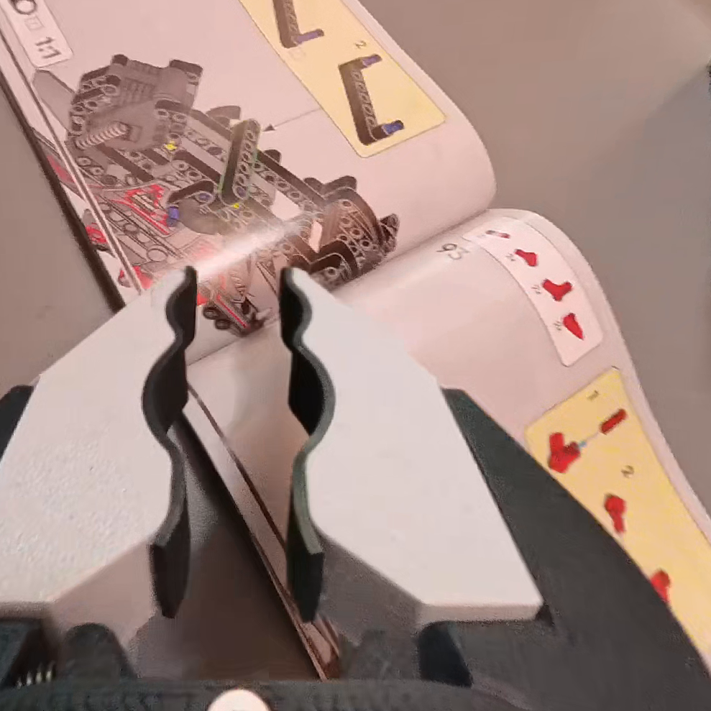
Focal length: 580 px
what is distance of pixel x=330, y=37 to the camera
I need it in cm.

20.1

Would you say pixel x=213, y=347 sits under 10 cm away from the camera? Reply YES or NO.

NO.

Quick one: depth of pixel x=476, y=374? I need it in cm.

17.5

Out of pixel x=403, y=312 and pixel x=544, y=613, which is closer in?

pixel x=544, y=613

how far away is pixel x=254, y=284 from the camera in this shot
I need it in cm.

16.7

What distance separates pixel x=315, y=643 from the camera? I need it in cm.

15.9

How far is pixel x=403, y=312 to pixel x=544, y=613? I need it in cm.

11.3

